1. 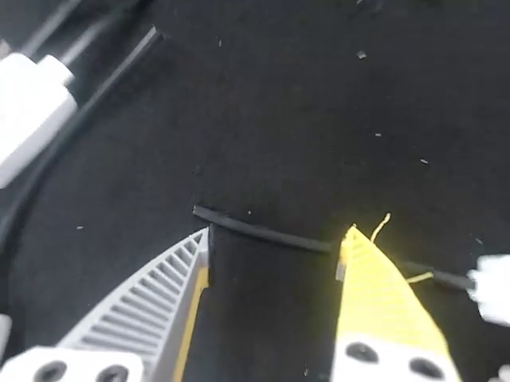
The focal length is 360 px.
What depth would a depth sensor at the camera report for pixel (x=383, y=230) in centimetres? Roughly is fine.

About 17 cm

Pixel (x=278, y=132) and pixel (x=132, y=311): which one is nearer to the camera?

Pixel (x=132, y=311)

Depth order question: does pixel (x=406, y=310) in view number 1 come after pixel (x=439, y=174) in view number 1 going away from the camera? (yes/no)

No

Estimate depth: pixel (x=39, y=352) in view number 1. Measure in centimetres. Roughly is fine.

About 7 cm

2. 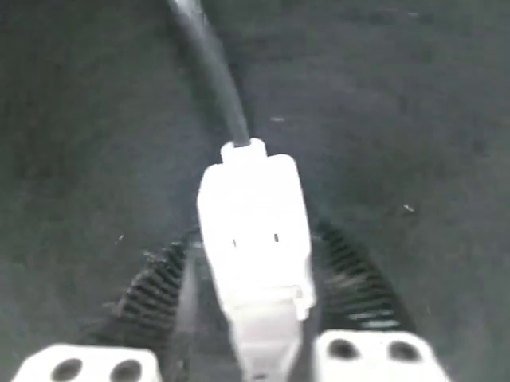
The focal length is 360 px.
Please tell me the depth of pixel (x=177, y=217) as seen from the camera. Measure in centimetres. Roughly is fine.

About 12 cm

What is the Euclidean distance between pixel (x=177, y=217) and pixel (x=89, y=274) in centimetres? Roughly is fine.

About 4 cm

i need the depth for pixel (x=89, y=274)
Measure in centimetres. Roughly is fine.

About 13 cm

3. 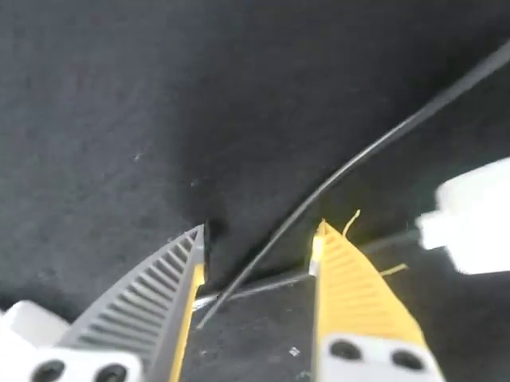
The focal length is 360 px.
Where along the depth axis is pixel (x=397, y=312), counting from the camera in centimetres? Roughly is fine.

About 9 cm

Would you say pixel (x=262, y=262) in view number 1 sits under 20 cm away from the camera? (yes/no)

Yes

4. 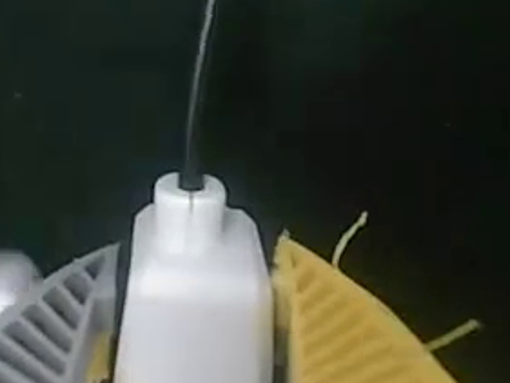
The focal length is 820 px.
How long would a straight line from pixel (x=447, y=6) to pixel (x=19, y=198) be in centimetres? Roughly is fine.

About 7 cm

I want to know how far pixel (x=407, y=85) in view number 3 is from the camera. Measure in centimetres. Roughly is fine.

About 10 cm

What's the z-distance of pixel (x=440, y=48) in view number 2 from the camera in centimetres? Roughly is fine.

About 10 cm

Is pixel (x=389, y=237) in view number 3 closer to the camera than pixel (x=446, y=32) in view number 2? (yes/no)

No

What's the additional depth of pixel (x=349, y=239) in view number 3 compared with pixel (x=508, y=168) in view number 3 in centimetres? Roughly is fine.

About 2 cm

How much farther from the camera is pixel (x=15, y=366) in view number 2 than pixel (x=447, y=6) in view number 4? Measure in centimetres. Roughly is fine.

4 cm

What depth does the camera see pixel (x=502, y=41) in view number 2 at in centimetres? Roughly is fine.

About 10 cm

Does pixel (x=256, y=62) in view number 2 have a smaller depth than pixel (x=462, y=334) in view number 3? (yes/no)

Yes

